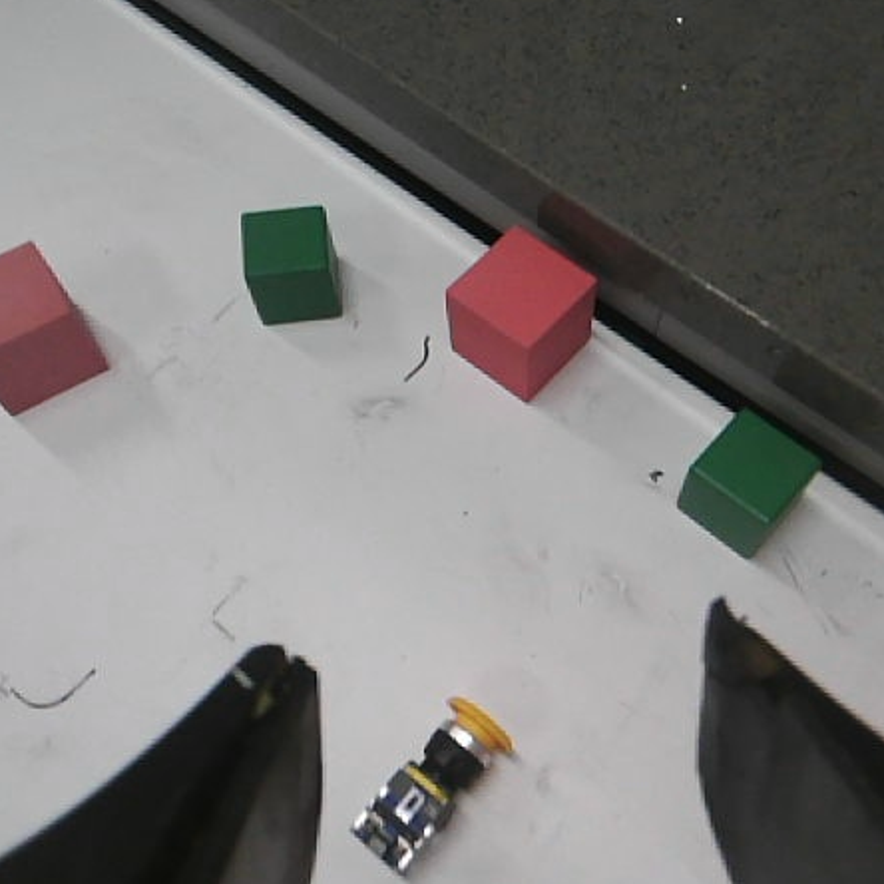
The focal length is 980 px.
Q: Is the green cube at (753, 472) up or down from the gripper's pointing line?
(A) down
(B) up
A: (A) down
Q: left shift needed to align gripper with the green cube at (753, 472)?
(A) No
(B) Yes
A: (A) No
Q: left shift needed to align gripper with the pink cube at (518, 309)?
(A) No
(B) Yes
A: (A) No
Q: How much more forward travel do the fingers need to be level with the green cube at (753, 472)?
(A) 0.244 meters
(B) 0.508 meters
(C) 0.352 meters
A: (C) 0.352 meters
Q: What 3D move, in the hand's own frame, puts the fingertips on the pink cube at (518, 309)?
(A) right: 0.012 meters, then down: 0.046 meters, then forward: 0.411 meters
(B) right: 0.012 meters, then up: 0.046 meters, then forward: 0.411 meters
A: (A) right: 0.012 meters, then down: 0.046 meters, then forward: 0.411 meters
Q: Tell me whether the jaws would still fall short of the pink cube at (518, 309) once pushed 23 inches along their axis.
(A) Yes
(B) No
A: (B) No
